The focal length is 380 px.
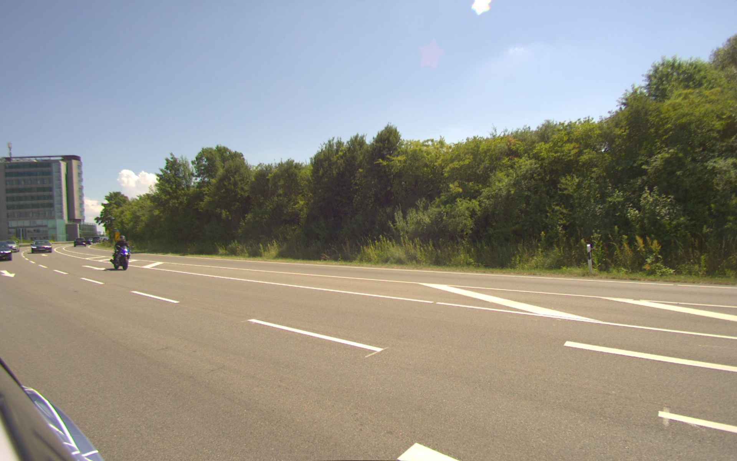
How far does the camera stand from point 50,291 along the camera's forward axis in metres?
11.5

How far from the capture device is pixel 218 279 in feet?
45.1

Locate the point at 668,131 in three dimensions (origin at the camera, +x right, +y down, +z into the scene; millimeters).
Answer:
(12536, -3913, 15728)

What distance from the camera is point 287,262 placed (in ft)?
72.9

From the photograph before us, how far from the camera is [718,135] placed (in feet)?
47.7

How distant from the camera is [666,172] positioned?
14761 millimetres

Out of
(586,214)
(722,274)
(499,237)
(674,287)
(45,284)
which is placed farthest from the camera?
(499,237)

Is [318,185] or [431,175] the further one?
[318,185]

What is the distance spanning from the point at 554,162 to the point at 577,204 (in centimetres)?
302

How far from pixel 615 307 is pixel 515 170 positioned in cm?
1178

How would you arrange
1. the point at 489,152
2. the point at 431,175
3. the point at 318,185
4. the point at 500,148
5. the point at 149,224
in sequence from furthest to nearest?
1. the point at 149,224
2. the point at 318,185
3. the point at 431,175
4. the point at 489,152
5. the point at 500,148

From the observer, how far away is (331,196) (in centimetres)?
2530

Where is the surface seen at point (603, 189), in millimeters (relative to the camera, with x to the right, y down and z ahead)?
(9946, -1569, 15813)

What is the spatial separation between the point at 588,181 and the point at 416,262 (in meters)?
8.34

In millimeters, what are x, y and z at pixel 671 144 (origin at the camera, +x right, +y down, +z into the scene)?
(12255, -3279, 15225)

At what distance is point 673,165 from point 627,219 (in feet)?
8.18

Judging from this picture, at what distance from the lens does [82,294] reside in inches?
413

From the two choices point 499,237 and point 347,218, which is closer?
point 499,237

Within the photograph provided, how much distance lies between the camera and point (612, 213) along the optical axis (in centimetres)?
1494

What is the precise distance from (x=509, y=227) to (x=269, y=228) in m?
18.5

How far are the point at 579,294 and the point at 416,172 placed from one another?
1507 cm

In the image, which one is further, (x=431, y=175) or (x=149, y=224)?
(x=149, y=224)

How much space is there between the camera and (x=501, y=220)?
18.0 metres
